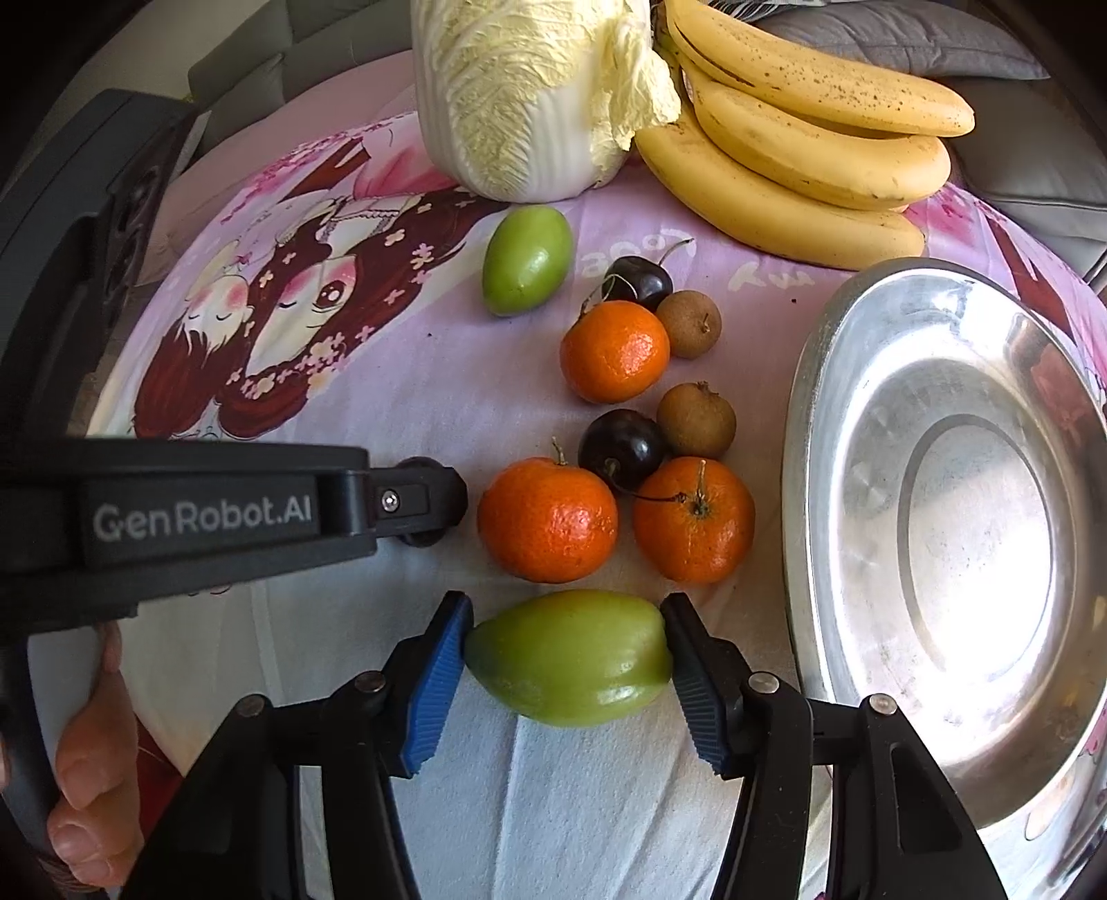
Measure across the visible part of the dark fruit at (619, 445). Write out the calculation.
Physical size ≈ 2.5 cm
Edges: (589, 426), (657, 469)
Apparent size = sqrt((657 - 589)^2 + (469 - 426)^2) = 80 px
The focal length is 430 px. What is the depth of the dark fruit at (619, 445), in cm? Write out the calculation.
Depth = focal length * physical size / apparent size = 430 * 2.5 / 80 = 13.4 cm
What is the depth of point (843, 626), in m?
0.112
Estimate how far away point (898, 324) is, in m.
0.125
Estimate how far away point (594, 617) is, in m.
0.098
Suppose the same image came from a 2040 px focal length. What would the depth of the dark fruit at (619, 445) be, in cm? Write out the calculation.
Depth = focal length * physical size / apparent size = 2040 * 2.5 / 80 = 63.8 cm
